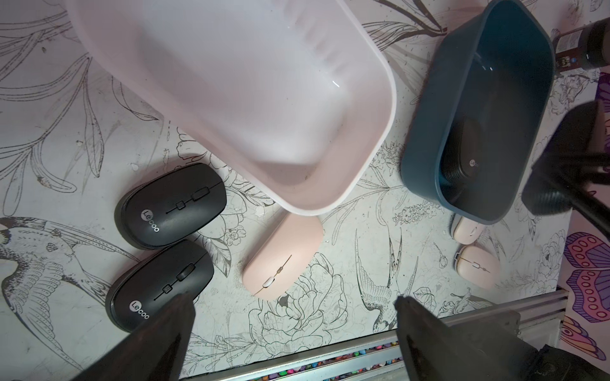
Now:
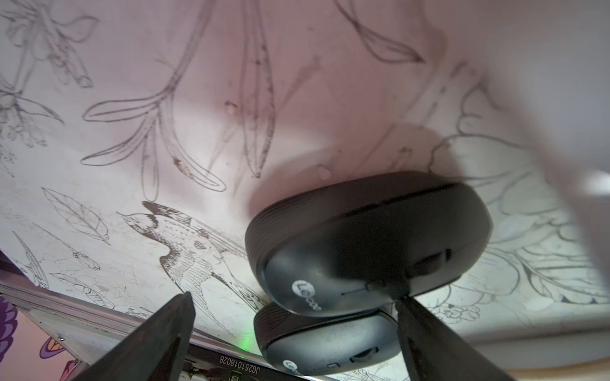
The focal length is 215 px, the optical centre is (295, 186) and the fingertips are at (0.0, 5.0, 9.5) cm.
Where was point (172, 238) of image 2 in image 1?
[23, 249]
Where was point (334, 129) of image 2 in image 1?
[133, 146]
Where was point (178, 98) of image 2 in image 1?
[46, 142]
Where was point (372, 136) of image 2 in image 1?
[151, 146]
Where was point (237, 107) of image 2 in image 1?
[83, 142]
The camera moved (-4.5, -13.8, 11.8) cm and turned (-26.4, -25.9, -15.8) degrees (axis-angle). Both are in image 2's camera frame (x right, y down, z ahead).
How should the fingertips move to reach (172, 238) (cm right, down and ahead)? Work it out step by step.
Match in image 1: (23, 249)
Lens distortion: small
With the camera's turn undone = (23, 249) rotated by (26.4, 25.9, 15.8) degrees = (192, 100)
Disparity in y = 100 - 238 = -138 px
Pixels from centre = 100 - 186 = -86 px
Depth = (focal length × move down - pixels from centre × move ahead) / disparity = (215 × (-13.8) - (-86) × 11.8) / (-138) = (-2967 - (-1014.8)) / (-138) = -1952.2 / (-138) = 14.1 cm
Right of the camera ≈ -8.1 cm
Down from the camera ≈ 3.2 cm
Offset = (right, down, depth) - fingertips = (-8.1, 3.2, 14.1) - (0.0, 5.0, 9.5) = (-8.1, -1.8, 4.6) cm
If I closed now, would that point be between the fingertips? no
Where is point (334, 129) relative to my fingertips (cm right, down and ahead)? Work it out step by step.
Match in image 1: (133, 146)
Lens distortion: small
With the camera's turn undone = (133, 146) rotated by (26.4, 25.9, 15.8) degrees = (263, 12)
Disparity in y = 12 - 129 = -117 px
Pixels from centre = 12 - 186 = -174 px
Depth = (focal length × move down - pixels from centre × move ahead) / disparity = (215 × (-13.8) - (-174) × 11.8) / (-117) = (-2967 - (-2053.2)) / (-117) = -913.8 / (-117) = 7.8 cm
Right of the camera = (x - centre x) × depth / focal length = (334 - 295) × 7.8 / 215 = 1.4 cm
Down from the camera = (y - centre y) × depth / focal length = (129 - 186) × 7.8 / 215 = -2.1 cm
Offset = (right, down, depth) - fingertips = (1.4, -2.1, 7.8) - (0.0, 5.0, 9.5) = (1.4, -7.1, -1.7) cm
If I closed now, would that point be between the fingertips? no
